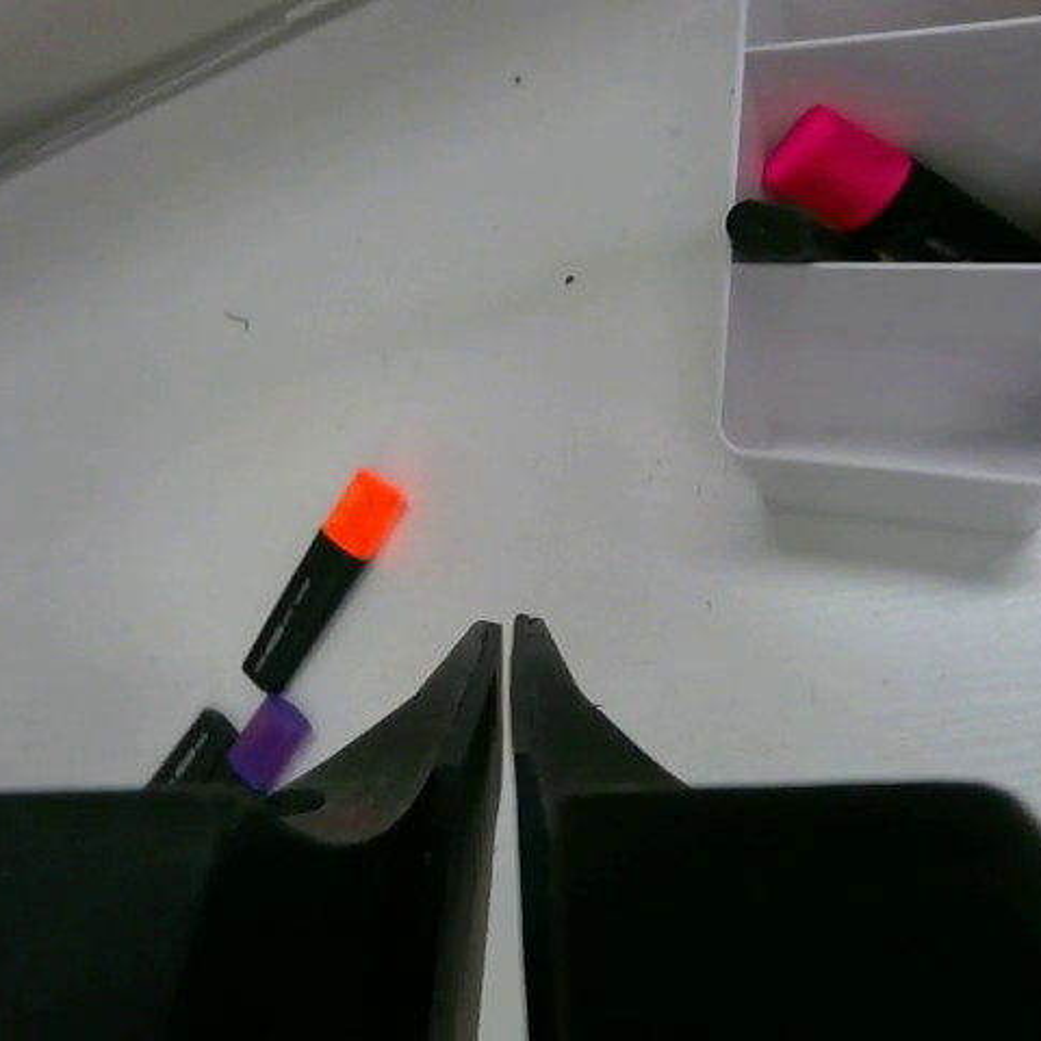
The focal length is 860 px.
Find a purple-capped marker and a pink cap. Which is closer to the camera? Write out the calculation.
Purple-capped marker: at (278, 727), depth: about 35.7 cm
Pink cap: at (827, 168), depth: about 23.8 cm
Compare the depths: 23.8 < 35.7
Answer: pink cap
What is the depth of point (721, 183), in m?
0.346
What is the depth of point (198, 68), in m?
0.497
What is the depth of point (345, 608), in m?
0.374
